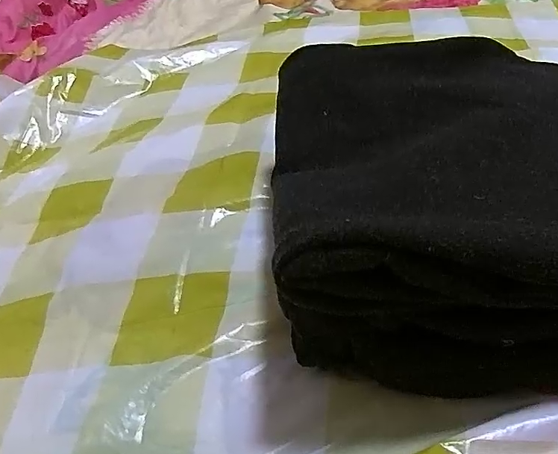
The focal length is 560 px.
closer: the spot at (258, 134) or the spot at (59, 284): the spot at (59, 284)
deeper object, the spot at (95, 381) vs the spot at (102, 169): the spot at (102, 169)
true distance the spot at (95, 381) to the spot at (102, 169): 8.2 inches
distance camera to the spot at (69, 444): 9.0 inches
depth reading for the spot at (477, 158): 9.5 inches
